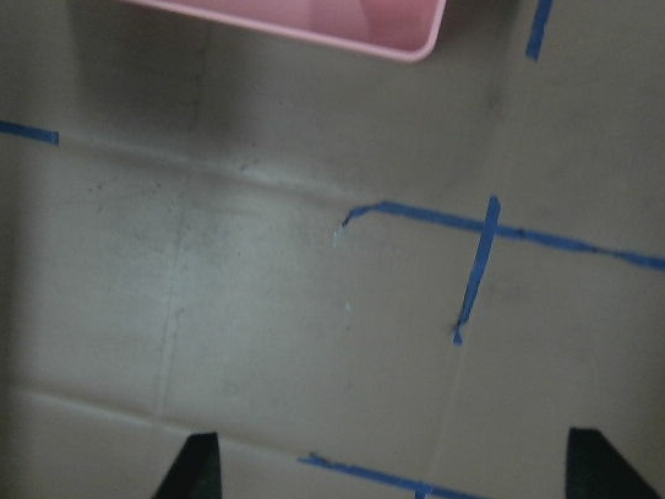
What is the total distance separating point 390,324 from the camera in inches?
18.86

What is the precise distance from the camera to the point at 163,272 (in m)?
0.502

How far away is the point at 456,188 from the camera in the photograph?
1.474 feet

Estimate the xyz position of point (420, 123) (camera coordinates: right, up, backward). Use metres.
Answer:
(0.069, 0.099, -0.444)

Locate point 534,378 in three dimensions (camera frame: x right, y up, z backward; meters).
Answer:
(0.167, -0.106, -0.469)

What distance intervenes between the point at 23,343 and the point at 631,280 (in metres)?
0.534

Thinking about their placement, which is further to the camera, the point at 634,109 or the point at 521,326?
the point at 521,326

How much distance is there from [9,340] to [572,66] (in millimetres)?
543

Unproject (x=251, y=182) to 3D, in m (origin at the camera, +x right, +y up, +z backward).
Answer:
(-0.067, 0.056, -0.475)

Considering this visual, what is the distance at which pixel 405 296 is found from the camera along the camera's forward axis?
1.549ft

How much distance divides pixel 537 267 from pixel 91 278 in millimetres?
384

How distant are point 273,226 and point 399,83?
6.07 inches

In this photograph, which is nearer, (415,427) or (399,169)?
(399,169)

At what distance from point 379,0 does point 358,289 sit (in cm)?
22.9

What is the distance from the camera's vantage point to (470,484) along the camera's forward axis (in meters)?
0.495

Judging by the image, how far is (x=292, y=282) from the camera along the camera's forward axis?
48.6cm

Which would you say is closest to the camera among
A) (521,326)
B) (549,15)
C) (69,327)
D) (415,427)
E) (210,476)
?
(210,476)

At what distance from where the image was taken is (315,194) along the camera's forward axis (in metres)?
0.468

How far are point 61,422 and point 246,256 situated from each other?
0.248 metres

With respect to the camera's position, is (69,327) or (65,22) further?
(69,327)

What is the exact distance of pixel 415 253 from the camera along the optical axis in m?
0.464

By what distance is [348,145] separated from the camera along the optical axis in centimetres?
45.6

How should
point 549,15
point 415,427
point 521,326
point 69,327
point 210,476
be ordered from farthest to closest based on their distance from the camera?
point 69,327 → point 415,427 → point 521,326 → point 549,15 → point 210,476
